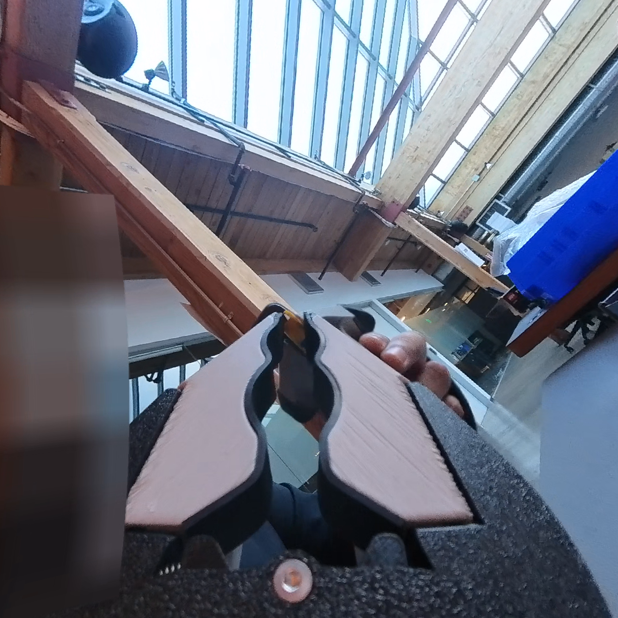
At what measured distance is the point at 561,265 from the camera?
0.613 metres

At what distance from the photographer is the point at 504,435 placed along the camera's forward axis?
10.943 ft

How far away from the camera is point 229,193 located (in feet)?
12.373

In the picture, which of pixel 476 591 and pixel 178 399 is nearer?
pixel 476 591

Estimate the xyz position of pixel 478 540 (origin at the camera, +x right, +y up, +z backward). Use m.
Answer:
(0.029, -0.040, -0.058)

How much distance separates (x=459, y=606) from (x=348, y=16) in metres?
6.610

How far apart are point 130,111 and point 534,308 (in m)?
2.470

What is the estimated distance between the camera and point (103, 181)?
1.401m

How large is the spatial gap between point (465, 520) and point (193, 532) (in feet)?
0.160

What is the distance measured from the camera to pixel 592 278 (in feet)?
1.939

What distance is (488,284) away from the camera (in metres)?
4.849

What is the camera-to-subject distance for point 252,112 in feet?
14.445

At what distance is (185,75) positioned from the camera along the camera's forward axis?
3624 mm

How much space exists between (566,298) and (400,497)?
685 millimetres

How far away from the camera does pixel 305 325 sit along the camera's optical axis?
135mm

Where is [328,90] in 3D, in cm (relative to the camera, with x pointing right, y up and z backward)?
(24.3, 293.9, -535.7)

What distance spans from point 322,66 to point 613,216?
5.473m

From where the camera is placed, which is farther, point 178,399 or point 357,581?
point 178,399

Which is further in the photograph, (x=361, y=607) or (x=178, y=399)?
(x=178, y=399)

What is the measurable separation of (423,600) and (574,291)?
700 millimetres

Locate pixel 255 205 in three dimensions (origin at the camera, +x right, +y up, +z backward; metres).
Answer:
(-0.611, 1.111, -4.152)
